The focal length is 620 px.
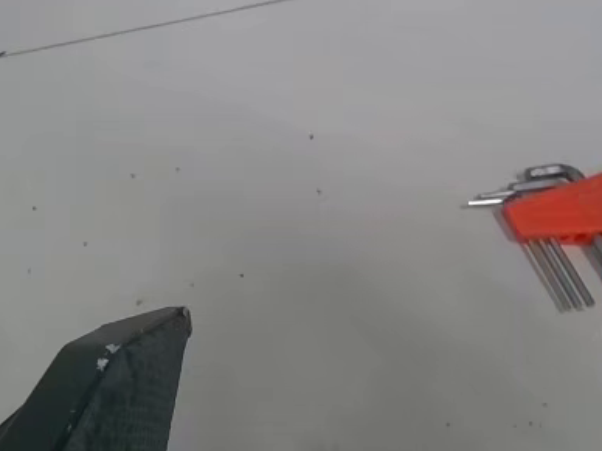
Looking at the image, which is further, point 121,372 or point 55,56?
point 55,56

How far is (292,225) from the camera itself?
0.18 meters

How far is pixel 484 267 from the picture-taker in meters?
0.18

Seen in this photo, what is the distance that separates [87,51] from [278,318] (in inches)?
5.30

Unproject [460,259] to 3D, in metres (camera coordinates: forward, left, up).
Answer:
(0.184, -0.049, -0.011)

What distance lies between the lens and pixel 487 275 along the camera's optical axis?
0.18 meters

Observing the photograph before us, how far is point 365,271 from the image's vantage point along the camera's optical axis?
17.5cm

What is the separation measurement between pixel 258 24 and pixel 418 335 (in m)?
0.16

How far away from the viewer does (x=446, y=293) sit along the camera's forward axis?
0.17 m

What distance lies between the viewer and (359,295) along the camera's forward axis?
0.17m

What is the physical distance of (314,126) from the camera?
220 mm

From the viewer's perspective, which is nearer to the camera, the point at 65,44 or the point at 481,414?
the point at 481,414

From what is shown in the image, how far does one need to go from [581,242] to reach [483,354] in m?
0.07

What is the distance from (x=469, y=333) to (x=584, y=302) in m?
0.04

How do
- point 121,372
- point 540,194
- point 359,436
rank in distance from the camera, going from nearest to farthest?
point 121,372 < point 359,436 < point 540,194

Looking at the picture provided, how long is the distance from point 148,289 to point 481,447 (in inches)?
3.58

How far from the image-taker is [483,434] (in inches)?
5.47

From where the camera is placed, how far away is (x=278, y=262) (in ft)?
0.57

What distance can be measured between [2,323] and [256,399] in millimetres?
63

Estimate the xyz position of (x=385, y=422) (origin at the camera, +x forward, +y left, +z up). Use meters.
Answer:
(0.140, -0.020, -0.047)

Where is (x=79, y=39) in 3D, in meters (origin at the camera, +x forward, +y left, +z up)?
(0.237, 0.081, 0.068)

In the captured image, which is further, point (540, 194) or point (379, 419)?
point (540, 194)

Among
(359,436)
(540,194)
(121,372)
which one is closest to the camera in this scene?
(121,372)
